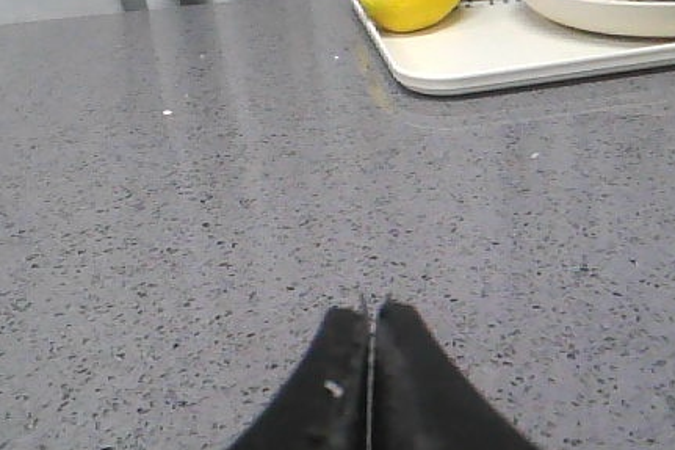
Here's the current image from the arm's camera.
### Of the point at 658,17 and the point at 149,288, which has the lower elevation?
The point at 149,288.

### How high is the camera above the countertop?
15.0 cm.

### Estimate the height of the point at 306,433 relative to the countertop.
9.1 cm.

